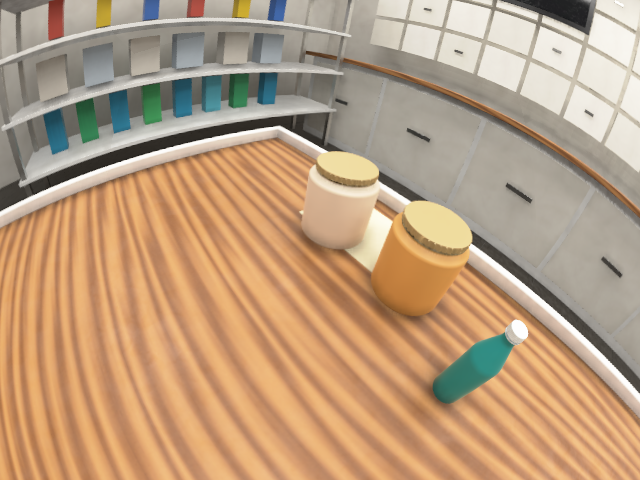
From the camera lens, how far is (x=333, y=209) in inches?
21.89

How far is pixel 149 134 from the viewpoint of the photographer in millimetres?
1784

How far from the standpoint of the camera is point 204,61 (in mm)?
2898

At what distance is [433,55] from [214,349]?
3.435 m

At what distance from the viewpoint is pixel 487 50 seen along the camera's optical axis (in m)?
2.014

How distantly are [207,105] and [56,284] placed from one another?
2.364 meters

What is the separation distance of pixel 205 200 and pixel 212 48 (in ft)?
11.258

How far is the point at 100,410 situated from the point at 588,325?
3.109 metres

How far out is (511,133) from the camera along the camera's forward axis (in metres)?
1.725

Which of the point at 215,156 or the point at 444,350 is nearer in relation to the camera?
the point at 444,350

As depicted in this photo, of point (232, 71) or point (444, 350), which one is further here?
point (232, 71)

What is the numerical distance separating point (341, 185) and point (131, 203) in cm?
57.7

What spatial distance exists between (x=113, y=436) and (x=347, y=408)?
0.362m

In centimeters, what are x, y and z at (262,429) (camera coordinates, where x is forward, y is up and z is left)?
(31.9, -26.7, 8.1)

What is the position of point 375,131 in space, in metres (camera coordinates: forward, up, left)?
(2.736, 1.154, -0.590)

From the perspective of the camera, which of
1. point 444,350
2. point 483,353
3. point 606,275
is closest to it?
point 483,353

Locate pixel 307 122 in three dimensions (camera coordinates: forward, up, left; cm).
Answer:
(344.5, 156.7, 16.7)

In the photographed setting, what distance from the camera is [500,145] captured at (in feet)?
6.019

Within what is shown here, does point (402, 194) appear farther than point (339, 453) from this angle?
Yes

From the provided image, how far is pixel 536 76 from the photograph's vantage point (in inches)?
69.42

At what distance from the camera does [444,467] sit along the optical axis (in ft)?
0.951

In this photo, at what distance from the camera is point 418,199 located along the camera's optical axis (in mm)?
2587

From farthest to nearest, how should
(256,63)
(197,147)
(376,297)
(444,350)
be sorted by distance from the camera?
(256,63)
(197,147)
(376,297)
(444,350)
